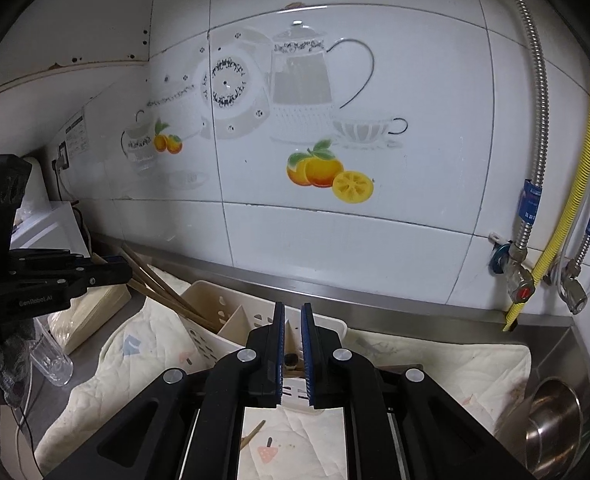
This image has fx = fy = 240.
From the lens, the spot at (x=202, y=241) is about 371 mm away.
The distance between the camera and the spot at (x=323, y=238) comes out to 296 mm.
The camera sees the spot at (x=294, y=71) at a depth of 208 mm.
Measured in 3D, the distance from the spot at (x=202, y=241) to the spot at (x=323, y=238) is 202 mm.
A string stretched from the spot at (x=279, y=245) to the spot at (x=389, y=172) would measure 173 mm.
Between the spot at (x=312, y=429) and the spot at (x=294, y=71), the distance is 426 mm.
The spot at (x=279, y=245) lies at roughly 324 mm from the camera.
